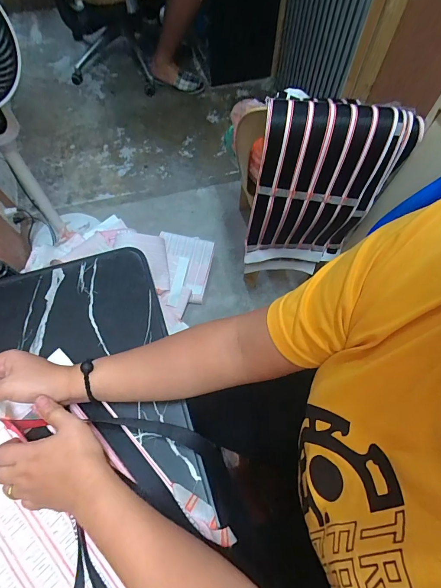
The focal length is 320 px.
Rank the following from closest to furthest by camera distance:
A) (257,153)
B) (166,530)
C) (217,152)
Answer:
1. (166,530)
2. (257,153)
3. (217,152)

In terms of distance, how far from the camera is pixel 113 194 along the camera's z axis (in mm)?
1497

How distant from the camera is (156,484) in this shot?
0.382m

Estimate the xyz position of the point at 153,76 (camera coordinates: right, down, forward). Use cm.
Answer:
(-34.5, -112.2, 176.6)

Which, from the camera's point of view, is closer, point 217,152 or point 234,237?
point 234,237

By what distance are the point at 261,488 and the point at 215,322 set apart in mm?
278

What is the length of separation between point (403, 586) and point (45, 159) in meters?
1.892

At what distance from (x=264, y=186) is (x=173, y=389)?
0.431m

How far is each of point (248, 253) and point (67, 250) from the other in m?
0.692

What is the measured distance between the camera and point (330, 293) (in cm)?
30.2

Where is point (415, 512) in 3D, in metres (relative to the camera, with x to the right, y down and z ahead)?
(0.132, 0.148, 0.206)

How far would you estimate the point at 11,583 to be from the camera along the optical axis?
1.132ft

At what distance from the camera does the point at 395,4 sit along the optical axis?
103.6cm

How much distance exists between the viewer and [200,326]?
0.413m

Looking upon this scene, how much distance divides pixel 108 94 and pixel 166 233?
1.098 metres

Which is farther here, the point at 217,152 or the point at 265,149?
the point at 217,152

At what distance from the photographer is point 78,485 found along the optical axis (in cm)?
32.3

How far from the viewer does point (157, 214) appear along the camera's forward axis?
141.2 centimetres

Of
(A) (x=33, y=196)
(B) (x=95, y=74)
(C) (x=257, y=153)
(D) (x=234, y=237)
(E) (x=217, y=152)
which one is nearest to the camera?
(C) (x=257, y=153)

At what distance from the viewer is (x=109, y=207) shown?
1.392 m

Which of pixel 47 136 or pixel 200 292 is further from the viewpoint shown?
pixel 47 136

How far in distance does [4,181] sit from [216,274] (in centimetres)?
96.1

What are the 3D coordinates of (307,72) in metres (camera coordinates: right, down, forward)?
(0.435, -1.098, 1.661)
